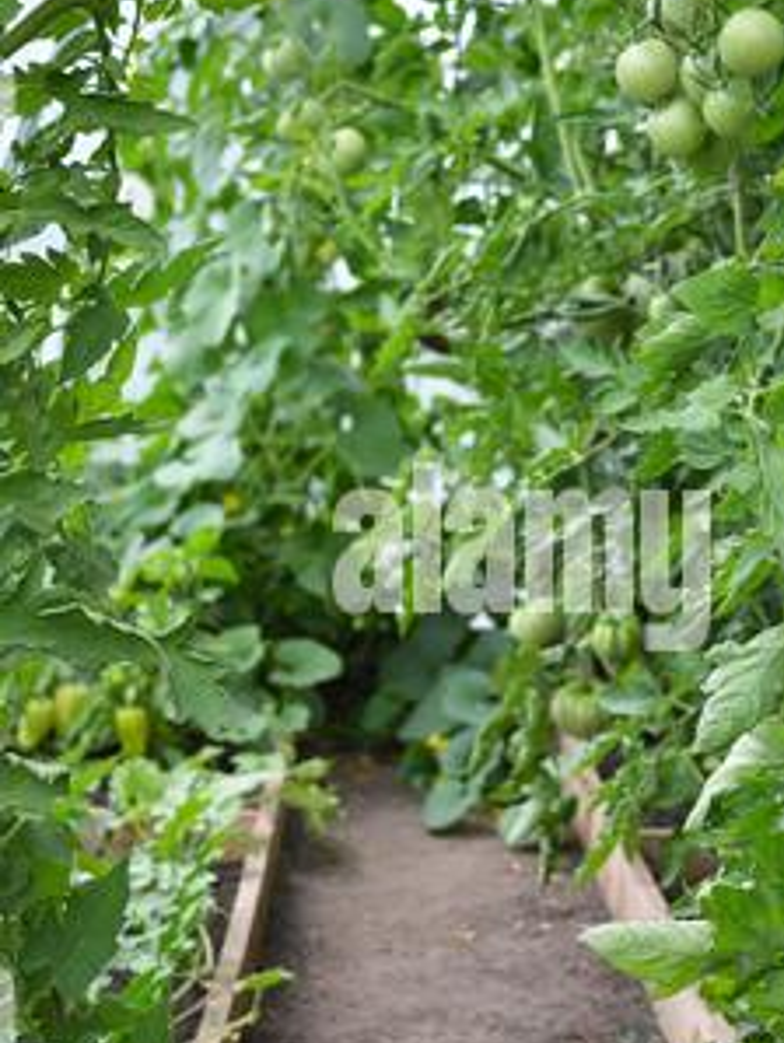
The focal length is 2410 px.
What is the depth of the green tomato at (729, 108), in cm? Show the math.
Endpoints: (729, 84), (729, 139)
Actual span ~ 4.1 cm
Span in pixels = 139 - 84 = 55 px
Distance = focal length * actual span / span in pixels = 2410 * 4.1 / 55 = 179.7 cm
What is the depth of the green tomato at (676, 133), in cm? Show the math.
Endpoints: (678, 96), (677, 163)
Actual span ~ 5.2 cm
Span in pixels = sqrt((678 - 677)**2 + (163 - 96)**2) = 67 px
Distance = focal length * actual span / span in pixels = 2410 * 5.2 / 67 = 187.0 cm
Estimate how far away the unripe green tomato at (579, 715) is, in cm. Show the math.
Endpoints: (576, 686), (577, 739)
Actual span ~ 6.4 cm
Span in pixels = sqrt((577 - 576)**2 + (739 - 686)**2) = 53 px
Distance = focal length * actual span / span in pixels = 2410 * 6.4 / 53 = 291.0 cm
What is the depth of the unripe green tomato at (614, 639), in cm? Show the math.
Endpoints: (608, 616), (608, 670)
Actual span ~ 6.1 cm
Span in pixels = 670 - 616 = 54 px
Distance = focal length * actual span / span in pixels = 2410 * 6.1 / 54 = 272.2 cm
